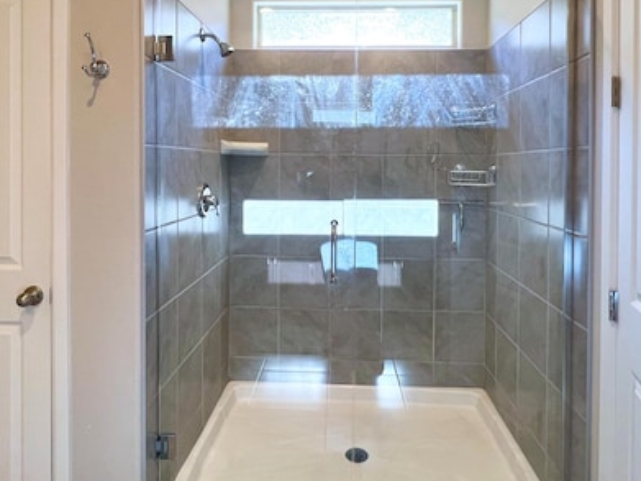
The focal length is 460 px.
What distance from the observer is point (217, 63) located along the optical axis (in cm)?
238

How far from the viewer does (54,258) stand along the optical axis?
1.63 m

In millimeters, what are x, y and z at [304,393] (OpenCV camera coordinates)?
(-83, 834, 2714)

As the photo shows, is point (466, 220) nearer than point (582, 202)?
No

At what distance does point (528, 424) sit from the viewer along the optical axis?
209 centimetres

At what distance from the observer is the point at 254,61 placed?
8.36ft

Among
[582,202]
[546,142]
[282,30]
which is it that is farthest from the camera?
[282,30]

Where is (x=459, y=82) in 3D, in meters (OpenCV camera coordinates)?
(0.78, -0.88, 2.46)

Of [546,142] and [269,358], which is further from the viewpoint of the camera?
[269,358]

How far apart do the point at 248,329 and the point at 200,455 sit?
2.48 feet

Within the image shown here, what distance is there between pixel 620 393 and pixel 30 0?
7.25 feet

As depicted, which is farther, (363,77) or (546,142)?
(363,77)

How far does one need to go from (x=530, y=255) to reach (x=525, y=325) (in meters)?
0.32

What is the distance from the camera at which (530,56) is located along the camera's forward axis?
77.0 inches

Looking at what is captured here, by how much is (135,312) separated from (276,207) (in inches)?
46.4

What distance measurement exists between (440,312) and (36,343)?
193cm

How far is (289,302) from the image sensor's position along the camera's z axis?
2760 millimetres

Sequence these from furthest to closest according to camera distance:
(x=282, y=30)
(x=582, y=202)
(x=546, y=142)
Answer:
1. (x=282, y=30)
2. (x=546, y=142)
3. (x=582, y=202)

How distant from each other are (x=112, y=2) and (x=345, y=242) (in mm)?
1602

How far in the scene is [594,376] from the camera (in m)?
1.54

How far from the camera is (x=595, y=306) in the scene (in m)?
1.50

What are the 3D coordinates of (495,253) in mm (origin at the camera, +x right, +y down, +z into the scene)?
(941, 62, 2459)

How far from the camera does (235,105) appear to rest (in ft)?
8.30
